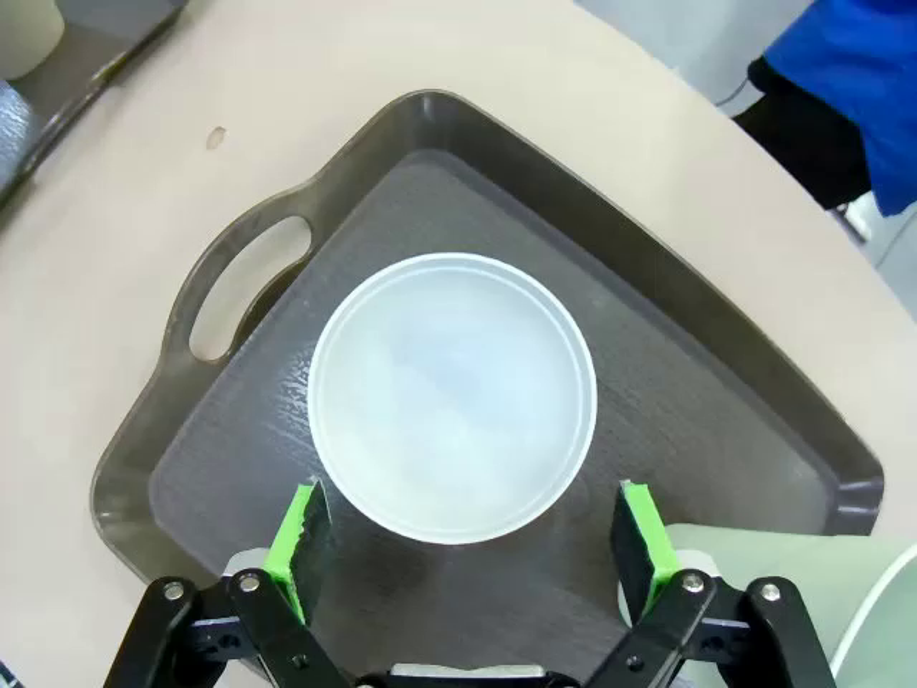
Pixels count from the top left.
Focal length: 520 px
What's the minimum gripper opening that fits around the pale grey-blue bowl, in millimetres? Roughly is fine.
A gripper closing on the pale grey-blue bowl needs an opening of about 114 mm.

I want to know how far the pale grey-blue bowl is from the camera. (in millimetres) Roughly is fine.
The depth of the pale grey-blue bowl is 243 mm.

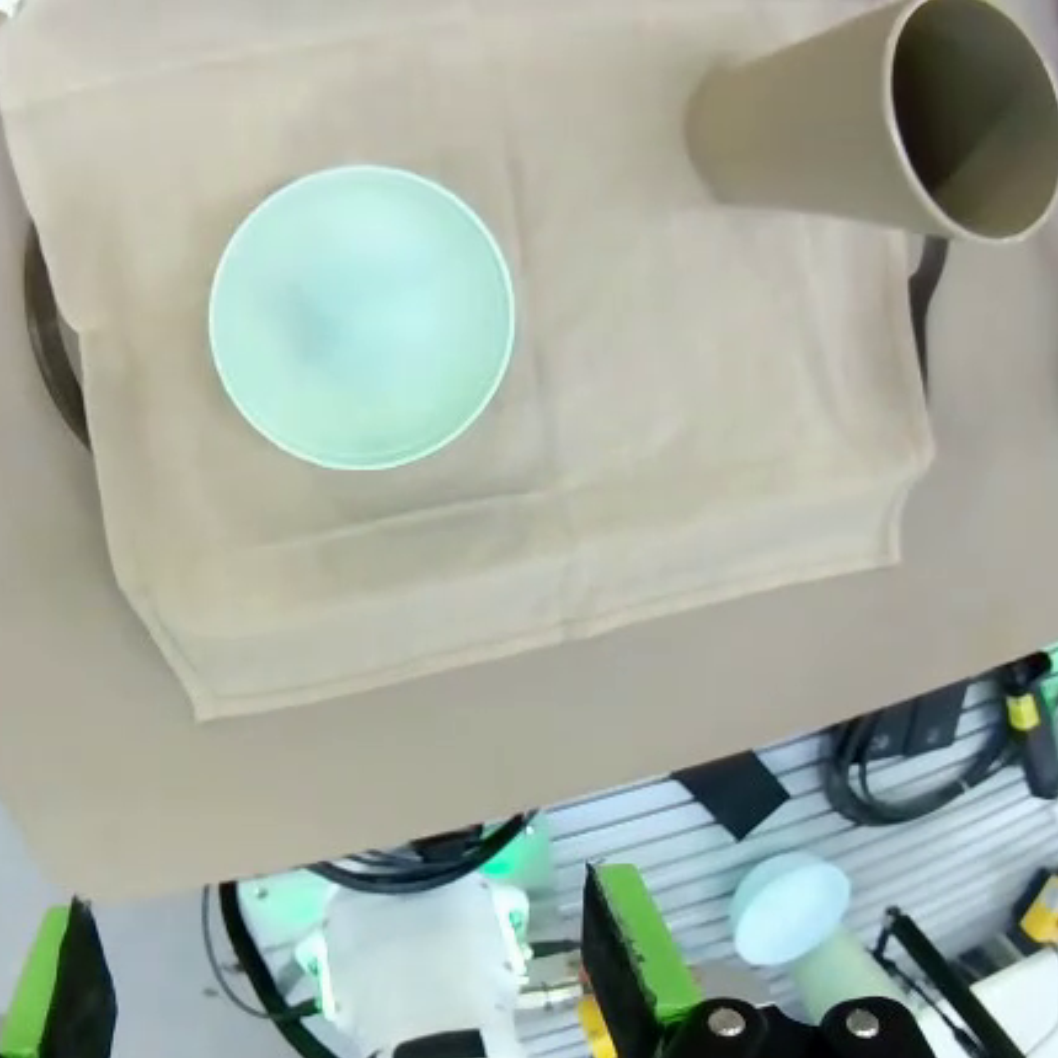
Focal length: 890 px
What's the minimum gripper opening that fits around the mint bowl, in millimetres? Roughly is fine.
A gripper closing on the mint bowl needs an opening of about 116 mm.

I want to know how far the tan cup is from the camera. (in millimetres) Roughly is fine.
The depth of the tan cup is 207 mm.

